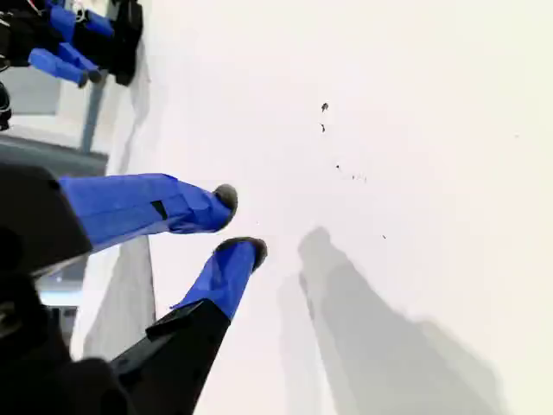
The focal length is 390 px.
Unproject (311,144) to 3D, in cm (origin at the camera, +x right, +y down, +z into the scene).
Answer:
(1.4, -2.7, 16.8)

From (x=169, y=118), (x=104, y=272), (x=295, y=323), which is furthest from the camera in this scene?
(x=104, y=272)

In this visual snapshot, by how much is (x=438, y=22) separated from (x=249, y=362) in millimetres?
161

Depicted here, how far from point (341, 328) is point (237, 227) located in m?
0.102

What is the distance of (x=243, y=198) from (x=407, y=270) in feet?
0.402

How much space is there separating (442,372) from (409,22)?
105 mm

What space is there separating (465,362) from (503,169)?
0.048 m

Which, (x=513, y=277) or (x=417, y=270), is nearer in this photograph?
(x=513, y=277)

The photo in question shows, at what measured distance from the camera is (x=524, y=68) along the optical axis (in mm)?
93

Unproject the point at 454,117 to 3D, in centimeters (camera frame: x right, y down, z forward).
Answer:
(4.8, -2.5, 10.8)

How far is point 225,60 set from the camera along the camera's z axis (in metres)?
0.280

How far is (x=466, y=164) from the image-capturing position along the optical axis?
10.3cm

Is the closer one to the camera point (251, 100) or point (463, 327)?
point (463, 327)

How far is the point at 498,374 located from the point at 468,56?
0.081 m

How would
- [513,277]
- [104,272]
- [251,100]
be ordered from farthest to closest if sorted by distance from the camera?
[104,272], [251,100], [513,277]

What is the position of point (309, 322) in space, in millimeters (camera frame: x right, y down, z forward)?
(12, 45, 151)

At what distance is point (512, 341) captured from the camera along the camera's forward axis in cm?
8.7

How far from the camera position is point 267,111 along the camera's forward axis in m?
0.209

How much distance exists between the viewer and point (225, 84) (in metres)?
0.270

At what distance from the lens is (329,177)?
153 millimetres

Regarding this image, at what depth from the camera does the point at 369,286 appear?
0.415ft

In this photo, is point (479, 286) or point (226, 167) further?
point (226, 167)

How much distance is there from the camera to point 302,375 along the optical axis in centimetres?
15.1
